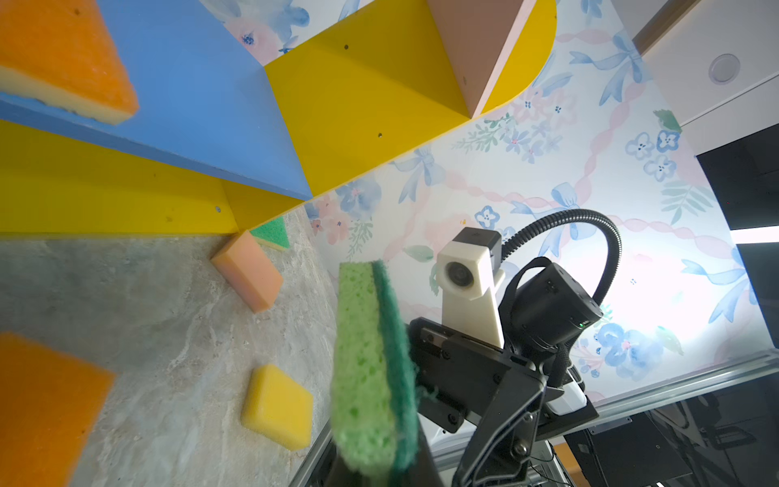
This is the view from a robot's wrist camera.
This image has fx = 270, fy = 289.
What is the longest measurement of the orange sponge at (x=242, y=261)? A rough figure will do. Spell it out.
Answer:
four inches
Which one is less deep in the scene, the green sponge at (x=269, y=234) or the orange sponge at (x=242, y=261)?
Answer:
the orange sponge
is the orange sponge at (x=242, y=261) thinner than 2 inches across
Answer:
no
